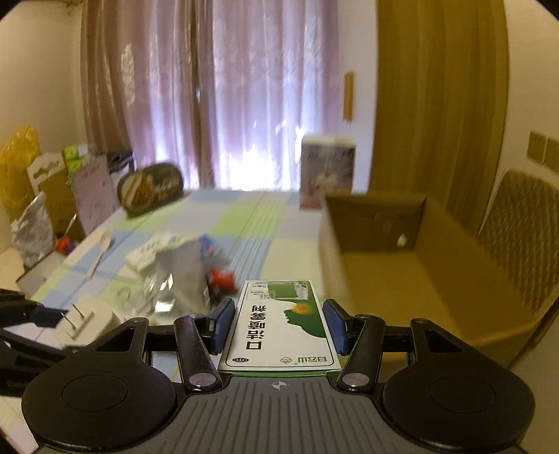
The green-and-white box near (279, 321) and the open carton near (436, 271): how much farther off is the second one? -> About 296 millimeters.
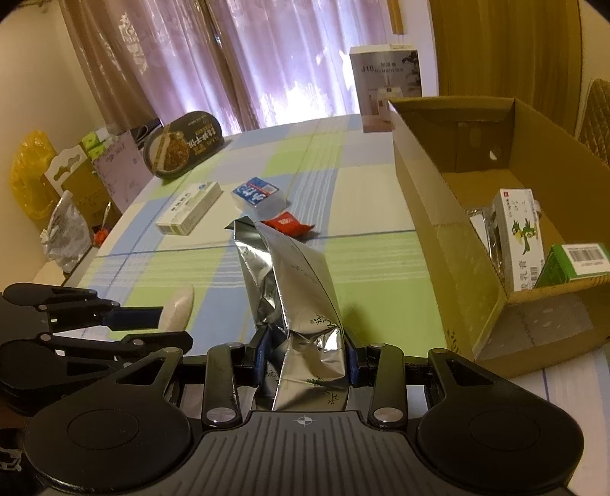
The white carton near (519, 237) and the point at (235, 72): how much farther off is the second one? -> About 1022 millimeters.
